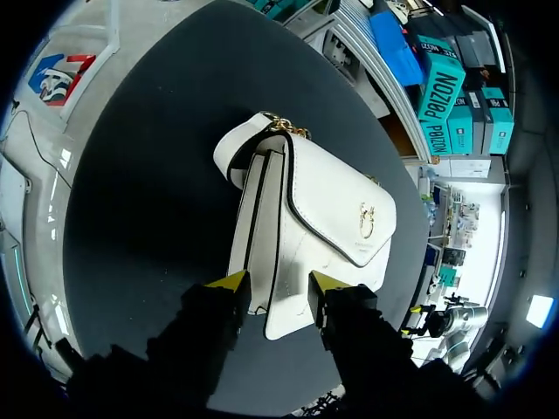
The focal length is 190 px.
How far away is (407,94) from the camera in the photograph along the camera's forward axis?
51.5cm

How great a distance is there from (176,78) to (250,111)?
0.076 metres

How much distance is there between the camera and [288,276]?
112mm

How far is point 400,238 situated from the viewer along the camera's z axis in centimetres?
40.4

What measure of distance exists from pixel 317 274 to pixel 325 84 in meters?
0.243

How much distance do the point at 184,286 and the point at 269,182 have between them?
0.108 metres

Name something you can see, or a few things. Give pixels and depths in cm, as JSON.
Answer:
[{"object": "bag", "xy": [323, 201], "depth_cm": 12.2}]

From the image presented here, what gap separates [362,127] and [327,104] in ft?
0.306

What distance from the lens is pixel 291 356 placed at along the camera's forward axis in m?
0.205

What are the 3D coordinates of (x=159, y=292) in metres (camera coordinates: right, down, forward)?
(-0.096, 0.068, 0.115)

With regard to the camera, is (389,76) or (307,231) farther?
(389,76)

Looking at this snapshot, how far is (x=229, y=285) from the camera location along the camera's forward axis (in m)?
0.089

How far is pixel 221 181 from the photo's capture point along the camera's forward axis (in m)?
0.143

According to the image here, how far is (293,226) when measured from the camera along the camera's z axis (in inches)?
4.37

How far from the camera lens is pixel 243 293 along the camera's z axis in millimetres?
92

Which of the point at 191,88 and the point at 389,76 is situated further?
the point at 389,76

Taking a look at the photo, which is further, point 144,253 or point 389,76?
point 389,76

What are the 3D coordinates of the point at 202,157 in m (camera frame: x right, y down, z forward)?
(-0.060, -0.040, 0.132)
